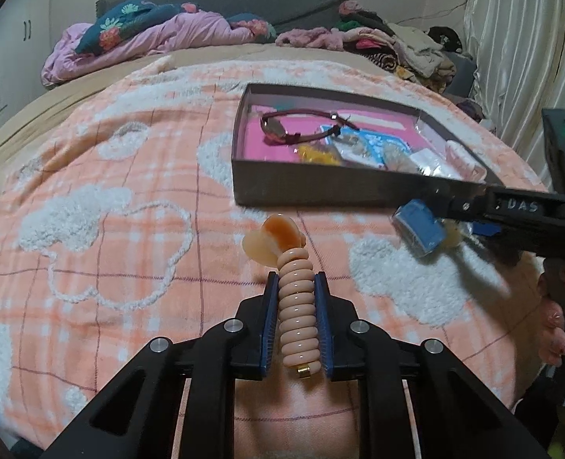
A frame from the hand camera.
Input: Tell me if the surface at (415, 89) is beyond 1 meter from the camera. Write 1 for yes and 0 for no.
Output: 0
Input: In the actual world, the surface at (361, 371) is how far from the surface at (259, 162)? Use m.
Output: It comes to 0.135 meters.
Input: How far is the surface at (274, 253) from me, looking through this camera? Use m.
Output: Around 0.130 meters.
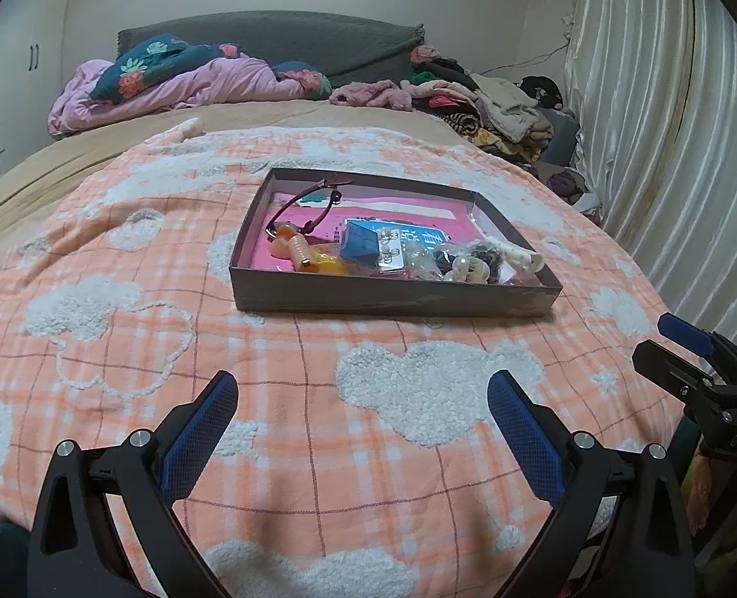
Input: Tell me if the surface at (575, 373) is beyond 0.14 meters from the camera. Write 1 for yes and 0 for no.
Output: 1
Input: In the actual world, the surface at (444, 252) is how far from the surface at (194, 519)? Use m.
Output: It comes to 0.305 meters.
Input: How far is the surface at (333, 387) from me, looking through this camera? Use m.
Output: Around 0.194 meters.
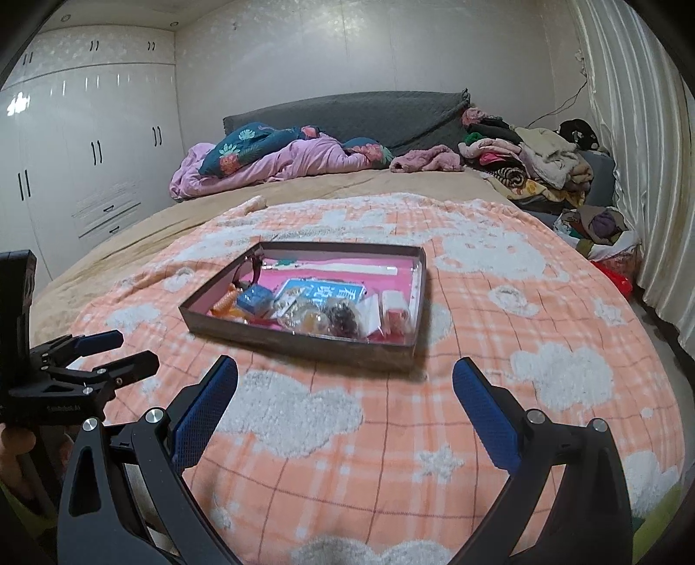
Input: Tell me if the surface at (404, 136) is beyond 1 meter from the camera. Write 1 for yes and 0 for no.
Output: 1
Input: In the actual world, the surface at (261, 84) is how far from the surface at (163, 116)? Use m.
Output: It comes to 1.149 meters.
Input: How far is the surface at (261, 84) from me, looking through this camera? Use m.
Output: Around 1.889 meters.
